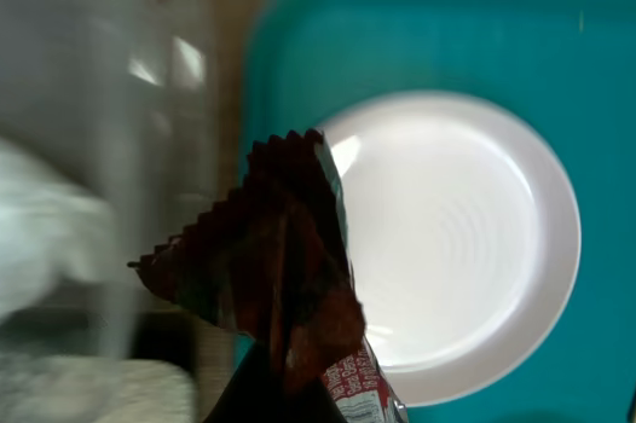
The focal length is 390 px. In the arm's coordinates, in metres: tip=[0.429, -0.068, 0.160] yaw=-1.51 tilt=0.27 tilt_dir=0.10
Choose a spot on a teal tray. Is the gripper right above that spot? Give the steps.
Teal tray: pixel (560, 59)
Spot straight below the gripper: (279, 230)
Error right in the image ≈ 0.155 m
Error up in the image ≈ 0.100 m
Image right, in the arm's axes = (cos(yaw), sin(yaw)) = (cos(-1.51), sin(-1.51)) = (0.061, -0.998)
Image up, in the arm's axes = (-sin(yaw), cos(yaw)) = (0.998, 0.061)
Move = error right × image right + error up × image up = 0.155 × (0.061, -0.998) + 0.100 × (0.998, 0.061) = (0.109, -0.149) m
Target = tip + move = (0.429, -0.068) + (0.109, -0.149) = (0.538, -0.217) m
Length of the move = √(0.109² + (-0.149)²) = 0.185 m
Lined up (within 0.02 m)? 0.185 ≥ 0.02, so no
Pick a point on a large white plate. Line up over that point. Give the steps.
Large white plate: pixel (463, 221)
Spot straight below the gripper: (279, 230)
Error right in the image ≈ 0.111 m
Error up in the image ≈ 0.007 m
Image right, in the arm's axes = (cos(yaw), sin(yaw)) = (cos(-1.51), sin(-1.51)) = (0.061, -0.998)
Image up, in the arm's axes = (-sin(yaw), cos(yaw)) = (0.998, 0.061)
Move = error right × image right + error up × image up = 0.111 × (0.061, -0.998) + 0.007 × (0.998, 0.061) = (0.014, -0.110) m
Target = tip + move = (0.429, -0.068) + (0.014, -0.110) = (0.443, -0.178) m
Length of the move = √(0.014² + (-0.110)²) = 0.111 m
Lined up before moving (within 0.02 m)? 0.111 ≥ 0.02, so no
